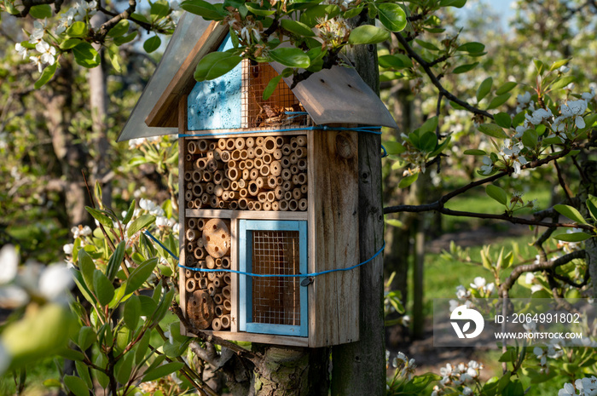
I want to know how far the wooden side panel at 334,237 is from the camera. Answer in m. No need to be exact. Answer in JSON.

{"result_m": 0.85}

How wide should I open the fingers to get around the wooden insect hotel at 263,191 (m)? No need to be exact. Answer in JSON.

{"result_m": 0.29}

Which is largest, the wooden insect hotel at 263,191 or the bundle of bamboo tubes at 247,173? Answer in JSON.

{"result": "wooden insect hotel"}

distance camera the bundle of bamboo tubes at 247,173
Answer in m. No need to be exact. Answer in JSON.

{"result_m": 0.88}

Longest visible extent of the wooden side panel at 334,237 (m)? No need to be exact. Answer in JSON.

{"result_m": 0.26}

